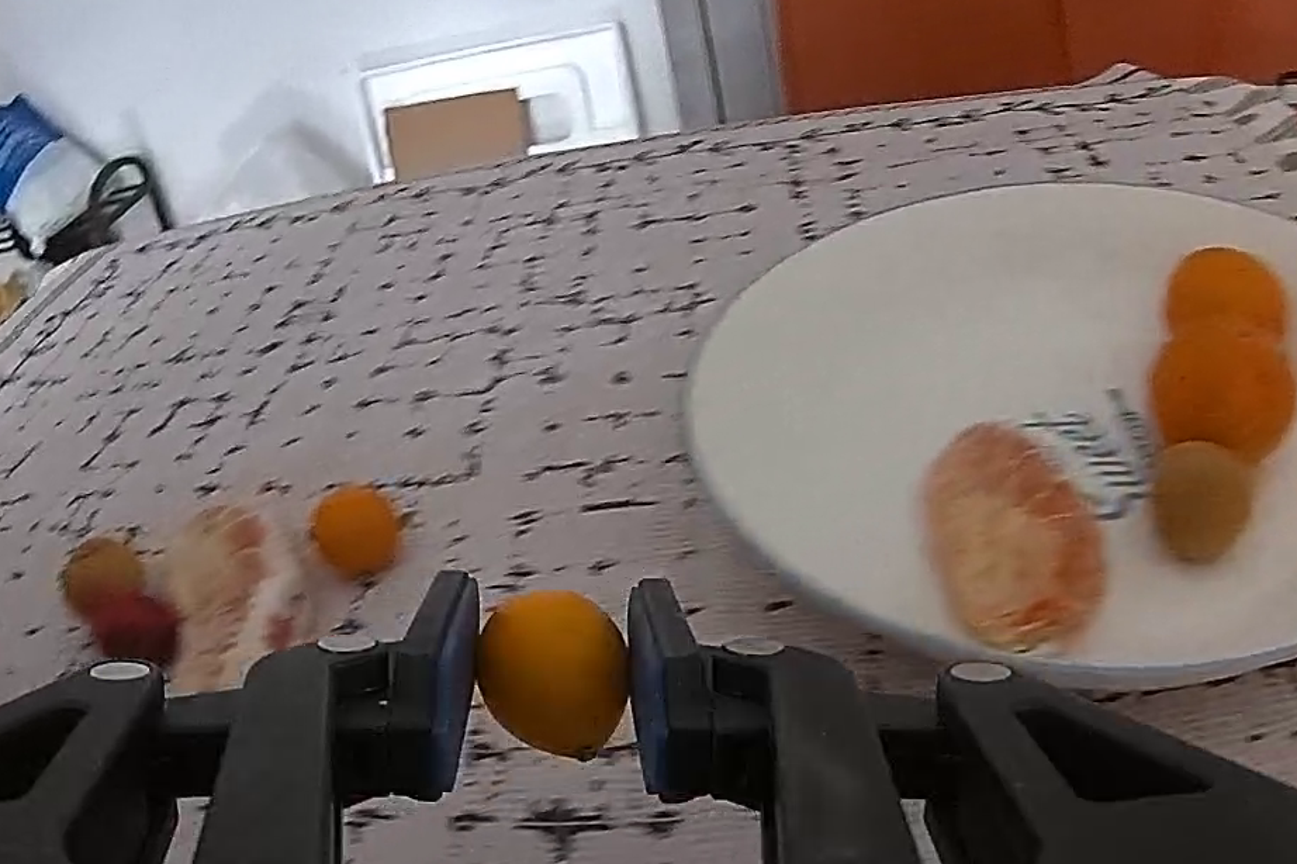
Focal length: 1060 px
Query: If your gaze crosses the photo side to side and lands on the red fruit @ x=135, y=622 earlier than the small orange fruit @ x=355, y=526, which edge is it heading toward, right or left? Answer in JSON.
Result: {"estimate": "right"}
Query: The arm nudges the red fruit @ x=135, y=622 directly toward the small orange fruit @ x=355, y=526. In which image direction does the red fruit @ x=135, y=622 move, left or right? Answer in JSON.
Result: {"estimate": "right"}
